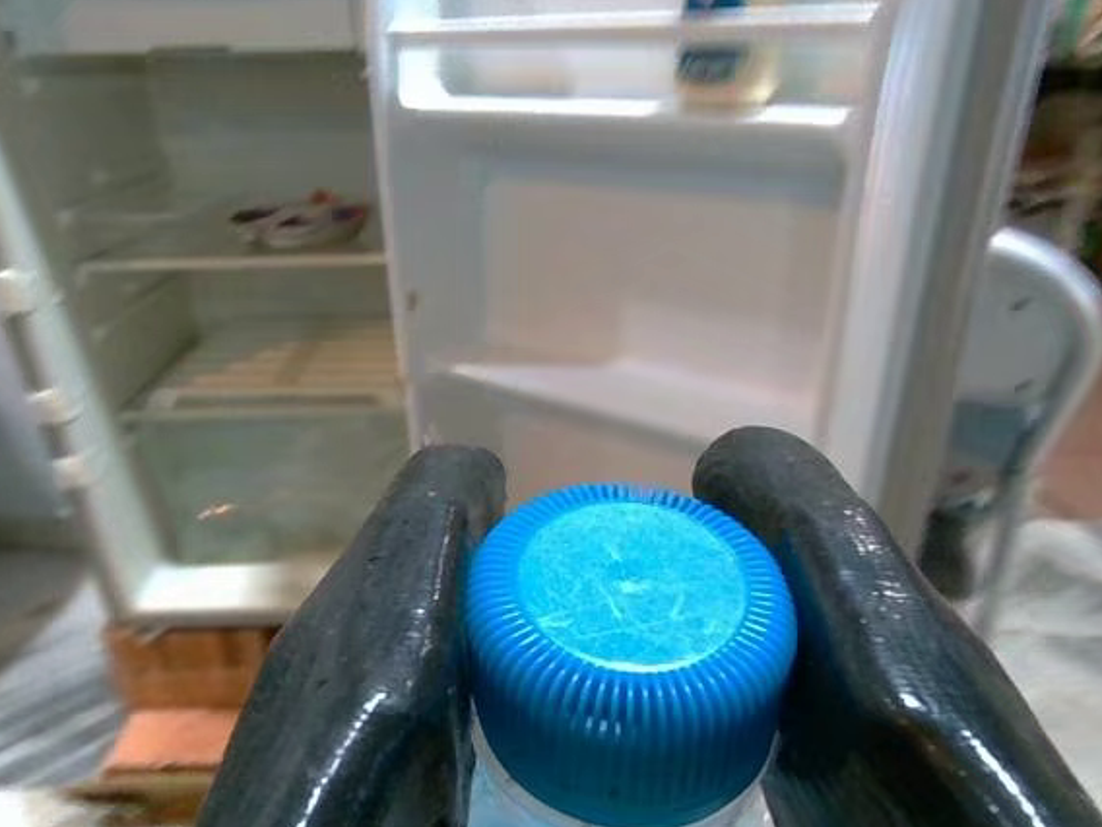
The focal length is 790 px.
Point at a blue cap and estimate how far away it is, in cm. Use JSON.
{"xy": [629, 618], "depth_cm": 6.7}
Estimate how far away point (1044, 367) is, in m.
0.626
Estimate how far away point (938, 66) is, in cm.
36.6
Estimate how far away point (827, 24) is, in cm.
39.4
